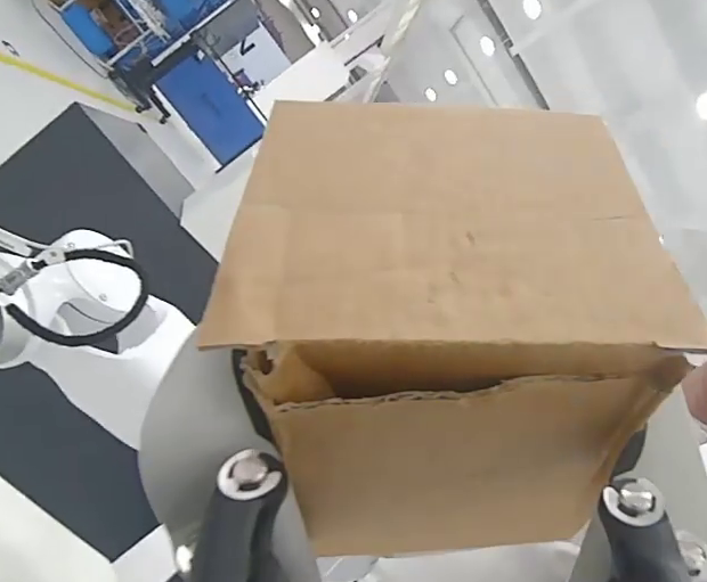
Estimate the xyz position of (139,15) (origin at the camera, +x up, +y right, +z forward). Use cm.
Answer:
(304.9, -235.2, 678.5)

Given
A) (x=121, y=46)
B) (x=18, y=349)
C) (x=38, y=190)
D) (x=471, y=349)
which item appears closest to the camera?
(x=471, y=349)

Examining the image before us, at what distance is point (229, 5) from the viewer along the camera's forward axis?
291.11 inches

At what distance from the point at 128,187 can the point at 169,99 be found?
7085mm

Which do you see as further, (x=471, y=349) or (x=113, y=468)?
(x=113, y=468)

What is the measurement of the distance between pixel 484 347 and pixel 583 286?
0.080 feet

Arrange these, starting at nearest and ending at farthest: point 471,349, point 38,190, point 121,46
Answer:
point 471,349, point 38,190, point 121,46

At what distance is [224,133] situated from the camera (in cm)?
789.8

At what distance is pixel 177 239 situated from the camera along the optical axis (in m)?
1.145

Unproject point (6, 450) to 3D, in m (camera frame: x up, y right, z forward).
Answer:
(-0.335, -0.728, 1.206)

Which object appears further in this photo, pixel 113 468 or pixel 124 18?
pixel 124 18

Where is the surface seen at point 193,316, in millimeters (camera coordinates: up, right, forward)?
(-53, -322, 1169)

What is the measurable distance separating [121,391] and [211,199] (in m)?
0.729

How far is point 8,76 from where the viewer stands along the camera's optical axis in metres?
3.824

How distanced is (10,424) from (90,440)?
0.155 metres

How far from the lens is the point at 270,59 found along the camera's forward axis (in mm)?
8229

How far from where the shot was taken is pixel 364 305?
0.318 ft

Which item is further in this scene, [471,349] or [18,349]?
[18,349]

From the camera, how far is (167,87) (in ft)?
24.818

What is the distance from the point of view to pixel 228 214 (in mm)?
1142

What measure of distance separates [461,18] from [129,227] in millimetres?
8858

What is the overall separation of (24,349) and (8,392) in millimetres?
893

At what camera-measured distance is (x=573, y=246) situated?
0.347 feet
